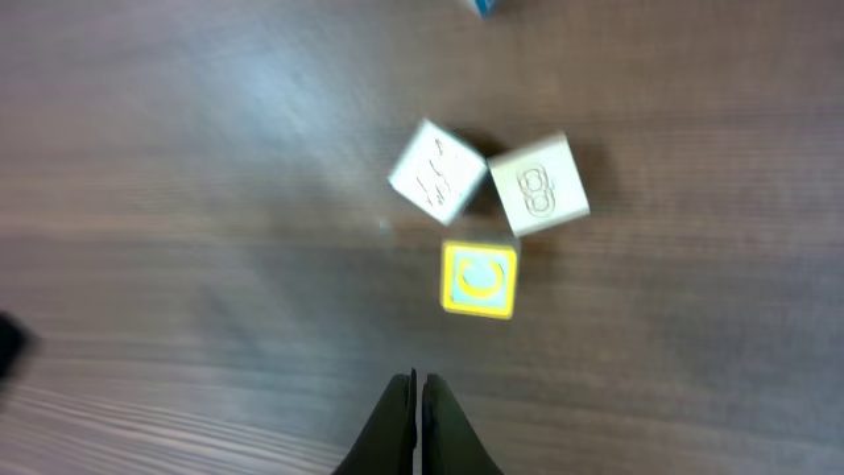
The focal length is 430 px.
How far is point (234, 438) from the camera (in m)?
0.273
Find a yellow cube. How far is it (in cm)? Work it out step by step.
Position in the image: (479, 264)
Opposite edges: (442, 276), (514, 283)
Size in pixels = sqrt((514 - 442)**2 + (283 - 276)**2) = 72 px
Physical size ~ 3.0 cm
Depth = focal length * physical size / size in pixels = 430 * 3.0 / 72 = 17.9 cm
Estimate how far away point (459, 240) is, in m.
0.207
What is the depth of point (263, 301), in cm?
24.6
